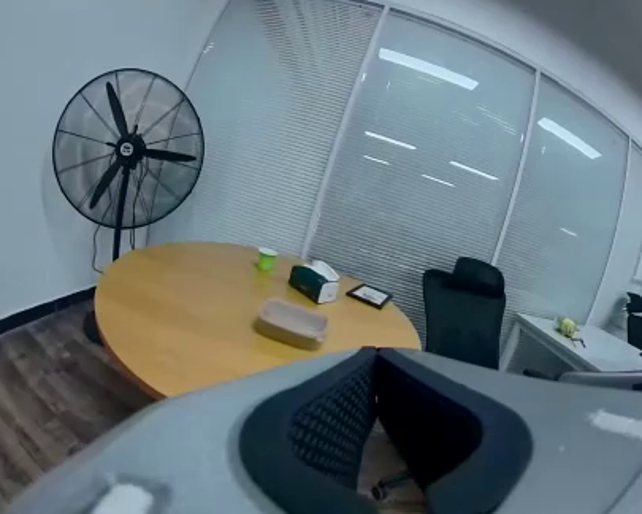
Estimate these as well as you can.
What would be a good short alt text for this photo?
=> A gripper's view of a wooden table and a standing fan in an office.
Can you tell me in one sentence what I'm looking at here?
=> It's an office-like room with a rounded wooden table holding a green cup, a tissue box, a shallow bin and a dark-framed item, with a black standing fan on the left and glass panels with blinds behind.
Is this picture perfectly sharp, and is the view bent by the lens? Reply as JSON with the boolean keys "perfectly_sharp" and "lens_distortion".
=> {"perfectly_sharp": false, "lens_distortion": true}
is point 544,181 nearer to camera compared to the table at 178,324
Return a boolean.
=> false
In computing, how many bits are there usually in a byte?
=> Eight bits
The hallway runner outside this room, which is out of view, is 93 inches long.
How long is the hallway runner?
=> 93 inches
